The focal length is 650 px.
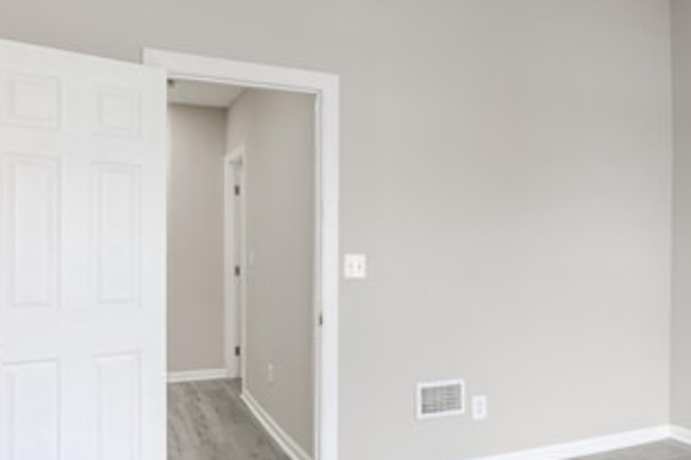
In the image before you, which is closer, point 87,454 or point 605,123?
point 87,454

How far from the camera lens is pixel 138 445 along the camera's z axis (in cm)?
299

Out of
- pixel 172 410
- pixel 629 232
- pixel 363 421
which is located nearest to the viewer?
pixel 363 421

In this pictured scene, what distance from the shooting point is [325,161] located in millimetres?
3396

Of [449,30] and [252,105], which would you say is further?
[252,105]

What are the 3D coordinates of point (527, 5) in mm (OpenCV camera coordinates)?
(1093, -1329, 3818)

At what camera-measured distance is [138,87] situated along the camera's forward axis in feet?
9.98

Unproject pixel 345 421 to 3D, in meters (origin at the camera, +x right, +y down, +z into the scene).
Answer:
(0.02, 0.99, 3.37)

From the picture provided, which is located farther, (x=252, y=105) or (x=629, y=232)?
(x=252, y=105)

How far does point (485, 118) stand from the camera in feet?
12.1

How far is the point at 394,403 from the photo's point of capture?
3.45 meters

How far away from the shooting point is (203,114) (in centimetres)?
679

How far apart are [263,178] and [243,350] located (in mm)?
1610

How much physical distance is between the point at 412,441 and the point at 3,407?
186cm

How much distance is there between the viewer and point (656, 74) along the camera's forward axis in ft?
13.5

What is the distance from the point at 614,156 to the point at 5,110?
3207 millimetres

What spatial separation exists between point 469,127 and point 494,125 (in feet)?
0.54

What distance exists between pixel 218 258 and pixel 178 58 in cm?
378

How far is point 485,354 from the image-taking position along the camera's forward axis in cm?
364

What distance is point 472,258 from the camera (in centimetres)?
364

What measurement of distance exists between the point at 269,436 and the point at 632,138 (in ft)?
10.4

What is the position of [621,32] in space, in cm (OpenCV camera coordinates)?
(178, -128, 404)

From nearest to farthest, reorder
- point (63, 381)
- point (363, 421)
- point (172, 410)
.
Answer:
point (63, 381) → point (363, 421) → point (172, 410)
